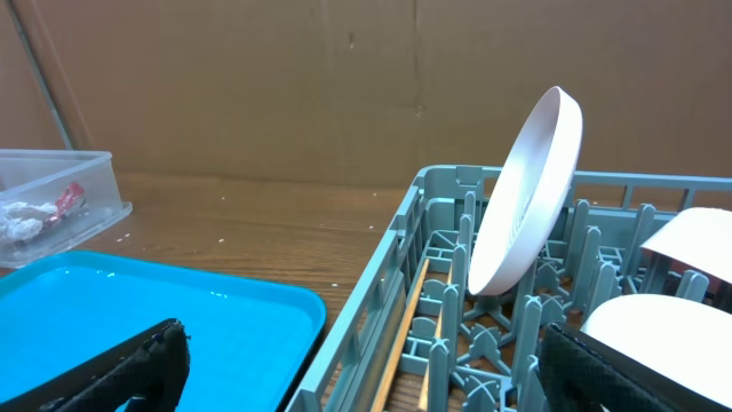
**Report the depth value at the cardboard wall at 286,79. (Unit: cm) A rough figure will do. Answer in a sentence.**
It's 63 cm away.

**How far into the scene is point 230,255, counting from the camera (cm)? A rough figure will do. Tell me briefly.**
Roughly 49 cm.

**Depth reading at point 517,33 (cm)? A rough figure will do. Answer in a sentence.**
Point 517,33 sits about 49 cm away.

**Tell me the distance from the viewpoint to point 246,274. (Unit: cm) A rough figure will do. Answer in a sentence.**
Point 246,274 sits about 45 cm away.

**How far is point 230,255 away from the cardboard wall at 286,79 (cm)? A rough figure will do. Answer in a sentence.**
They're about 32 cm apart.

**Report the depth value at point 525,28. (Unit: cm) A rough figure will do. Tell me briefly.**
Approximately 49 cm.

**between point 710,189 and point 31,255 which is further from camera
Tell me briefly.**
Probably point 31,255.

